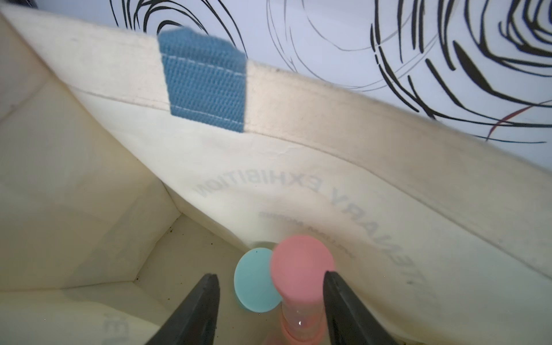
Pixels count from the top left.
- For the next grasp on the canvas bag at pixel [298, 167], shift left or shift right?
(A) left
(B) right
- (B)
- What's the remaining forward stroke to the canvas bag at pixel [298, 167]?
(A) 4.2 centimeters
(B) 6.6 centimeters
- (A)
